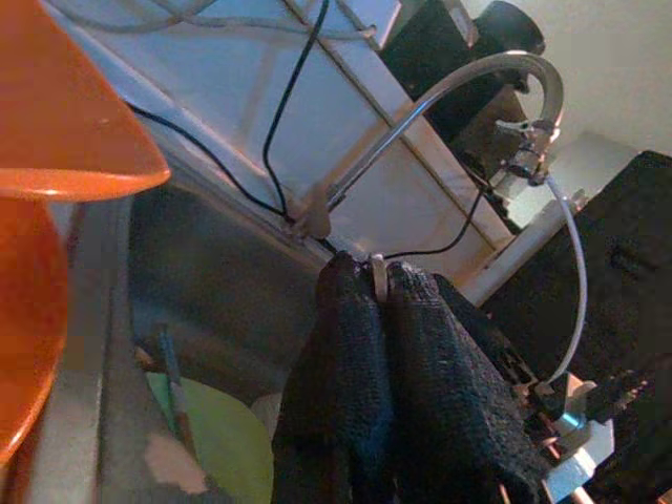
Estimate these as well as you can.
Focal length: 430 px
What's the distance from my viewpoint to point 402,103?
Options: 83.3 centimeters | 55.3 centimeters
55.3 centimeters
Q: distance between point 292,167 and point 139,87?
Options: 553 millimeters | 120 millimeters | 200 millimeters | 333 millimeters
200 millimeters
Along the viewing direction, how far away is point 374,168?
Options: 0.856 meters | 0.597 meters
0.597 meters
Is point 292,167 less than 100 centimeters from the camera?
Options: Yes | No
Yes
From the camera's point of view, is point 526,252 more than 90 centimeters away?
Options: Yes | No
No
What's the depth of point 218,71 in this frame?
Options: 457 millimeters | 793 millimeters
457 millimeters
